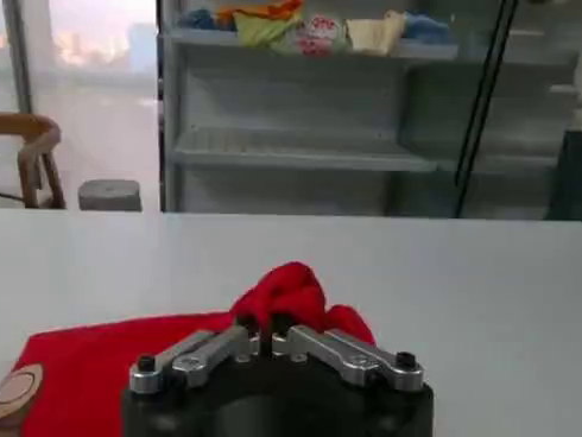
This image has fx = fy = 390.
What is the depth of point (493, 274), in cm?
48.2
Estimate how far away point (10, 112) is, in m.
1.787
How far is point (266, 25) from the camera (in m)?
1.136
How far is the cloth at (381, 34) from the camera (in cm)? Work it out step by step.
Real size ≈ 15.3 cm
Opposite edges: (351, 41), (402, 30)
Size in the image = √((402 − 351)² + (41 − 30)²) = 52 px
Depth = focal length × real size ÷ size in the image = 390 × 15.3 ÷ 52 = 114.8 cm
